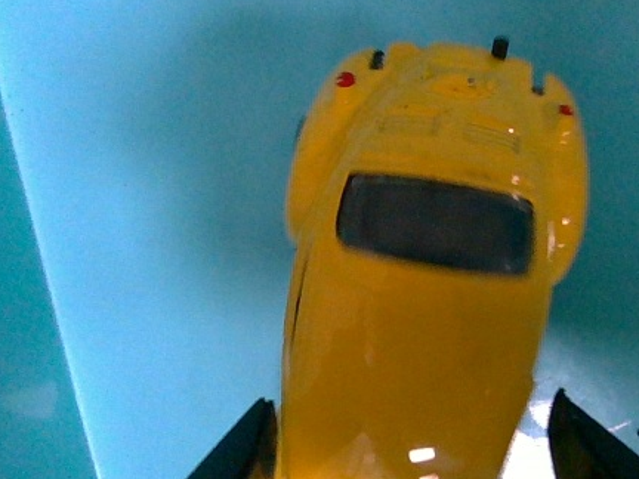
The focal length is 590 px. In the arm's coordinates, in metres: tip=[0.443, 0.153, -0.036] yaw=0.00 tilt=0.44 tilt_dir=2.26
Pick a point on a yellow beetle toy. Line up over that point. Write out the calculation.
Yellow beetle toy: at (423, 346)
Spot straight below the gripper: (400, 403)
Error right in the image ≈ 0.006 m
Error up in the image ≈ 0.016 m
Image right, in the arm's axes = (cos(yaw), sin(yaw)) = (cos(0.00), sin(0.00)) = (1.000, 0.000)
Image up, in the arm's axes = (-sin(yaw), cos(yaw)) = (0.000, 1.000)
Move = error right * image right + error up * image up = 0.006 * (1.000, 0.000) + 0.016 * (0.000, 1.000) = (0.006, 0.016) m
Goal = tip + move = (0.443, 0.153) + (0.006, 0.016) = (0.449, 0.169) m
Length of the move = sqrt(0.006^2 + 0.016^2) = 0.017 m
Lined up before moving (within 0.02 m)? 0.017 < 0.02, so yes
